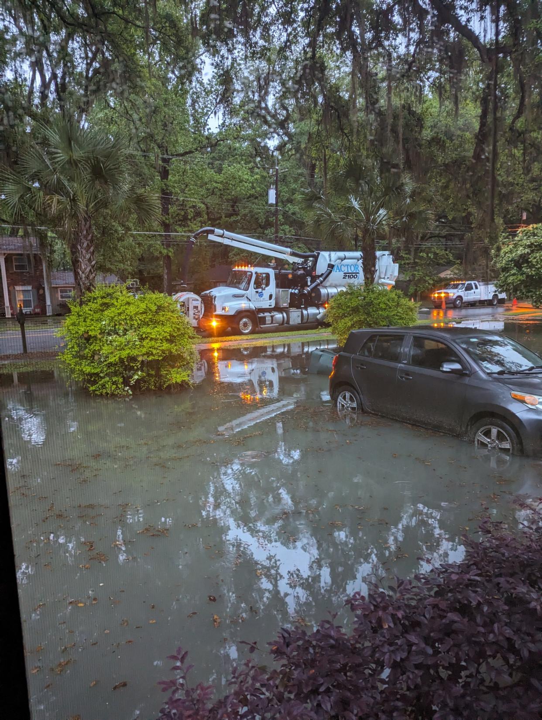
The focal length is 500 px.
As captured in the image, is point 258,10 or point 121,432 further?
point 121,432

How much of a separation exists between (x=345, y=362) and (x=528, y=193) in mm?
4205

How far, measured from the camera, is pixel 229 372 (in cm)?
1179

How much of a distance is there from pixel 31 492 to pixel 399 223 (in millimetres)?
10337

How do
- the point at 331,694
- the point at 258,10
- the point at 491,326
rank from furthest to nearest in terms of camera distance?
1. the point at 491,326
2. the point at 258,10
3. the point at 331,694

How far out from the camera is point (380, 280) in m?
22.2

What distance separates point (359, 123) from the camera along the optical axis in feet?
11.5

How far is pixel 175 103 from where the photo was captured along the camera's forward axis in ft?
14.0

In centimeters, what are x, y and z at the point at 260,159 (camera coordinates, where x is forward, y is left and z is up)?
(551, 11, 219)

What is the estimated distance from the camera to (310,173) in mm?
4891

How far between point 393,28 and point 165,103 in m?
2.15

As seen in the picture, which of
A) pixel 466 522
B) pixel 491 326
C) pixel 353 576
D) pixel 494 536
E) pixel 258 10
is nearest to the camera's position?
pixel 494 536

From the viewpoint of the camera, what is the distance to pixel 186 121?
4723 millimetres

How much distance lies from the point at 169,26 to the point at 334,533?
3.75 m

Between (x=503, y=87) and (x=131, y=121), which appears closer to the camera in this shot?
(x=503, y=87)

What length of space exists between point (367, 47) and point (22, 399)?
29.4ft

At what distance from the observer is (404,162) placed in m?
3.89

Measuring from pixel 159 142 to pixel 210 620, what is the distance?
5907mm

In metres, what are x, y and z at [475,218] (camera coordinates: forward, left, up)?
(3.86, -1.57, 1.08)

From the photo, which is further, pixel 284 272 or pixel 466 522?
pixel 284 272

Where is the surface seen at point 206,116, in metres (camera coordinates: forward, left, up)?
(4.13, 0.53, 2.00)

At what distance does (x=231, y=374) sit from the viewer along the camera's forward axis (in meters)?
11.6

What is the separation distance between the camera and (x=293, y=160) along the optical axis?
471 centimetres
